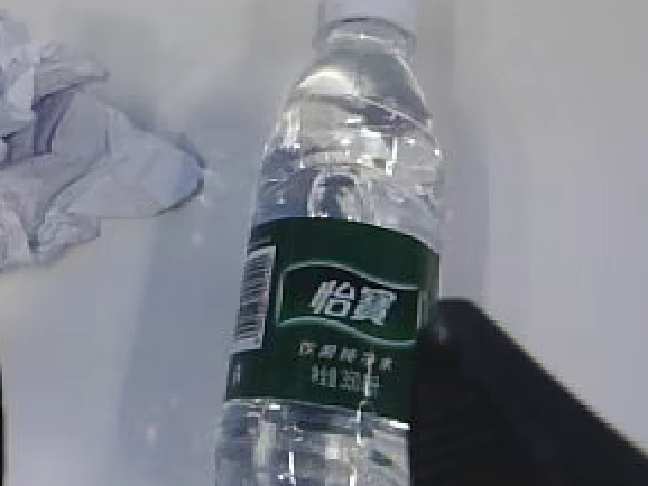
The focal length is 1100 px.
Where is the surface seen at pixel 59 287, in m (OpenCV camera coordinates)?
(-0.093, 0.016, 0.383)

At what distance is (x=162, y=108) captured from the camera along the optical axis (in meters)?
0.403

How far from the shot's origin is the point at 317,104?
35.1 cm

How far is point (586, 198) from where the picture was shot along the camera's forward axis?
1.269 feet

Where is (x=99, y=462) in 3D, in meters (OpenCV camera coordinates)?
(-0.073, 0.071, 0.365)

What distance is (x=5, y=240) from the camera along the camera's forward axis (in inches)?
14.57

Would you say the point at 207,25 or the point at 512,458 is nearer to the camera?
the point at 512,458

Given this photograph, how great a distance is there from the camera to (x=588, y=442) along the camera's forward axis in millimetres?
93

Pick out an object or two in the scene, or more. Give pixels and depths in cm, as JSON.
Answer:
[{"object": "crumpled paper", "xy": [14, 182], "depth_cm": 36.7}]

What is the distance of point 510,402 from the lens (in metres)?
0.098

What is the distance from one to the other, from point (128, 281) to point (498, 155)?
136 millimetres

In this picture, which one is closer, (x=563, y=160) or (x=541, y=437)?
(x=541, y=437)

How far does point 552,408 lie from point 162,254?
0.976ft

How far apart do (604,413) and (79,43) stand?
22.6 cm

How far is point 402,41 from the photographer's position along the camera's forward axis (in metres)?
0.367

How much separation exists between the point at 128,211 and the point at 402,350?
121 mm

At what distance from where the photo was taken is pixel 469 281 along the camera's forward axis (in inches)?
14.93

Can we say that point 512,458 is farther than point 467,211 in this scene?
No
